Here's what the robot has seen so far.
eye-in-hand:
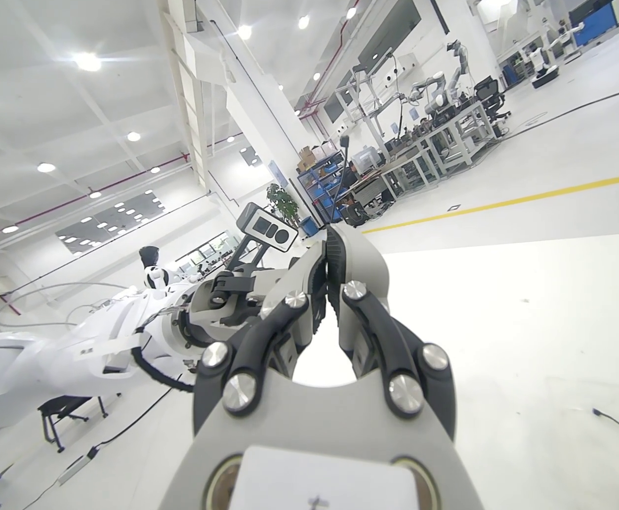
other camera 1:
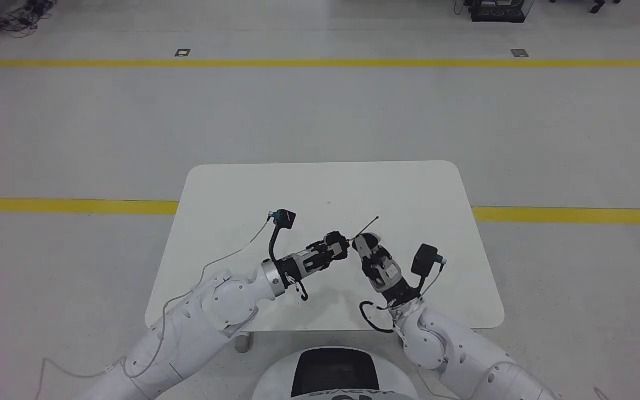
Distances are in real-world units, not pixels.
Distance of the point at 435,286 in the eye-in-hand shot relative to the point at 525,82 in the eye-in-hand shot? Roughly 7.50m.
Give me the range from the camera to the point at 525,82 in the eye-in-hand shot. Roughly 4.47m.
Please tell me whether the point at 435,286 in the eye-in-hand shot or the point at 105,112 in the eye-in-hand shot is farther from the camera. The point at 105,112 in the eye-in-hand shot.
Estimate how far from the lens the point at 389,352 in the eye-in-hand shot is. Roughly 0.07m.
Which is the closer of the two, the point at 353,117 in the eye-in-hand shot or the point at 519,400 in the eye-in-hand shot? The point at 519,400 in the eye-in-hand shot.
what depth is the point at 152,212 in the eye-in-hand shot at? Roughly 6.70m.
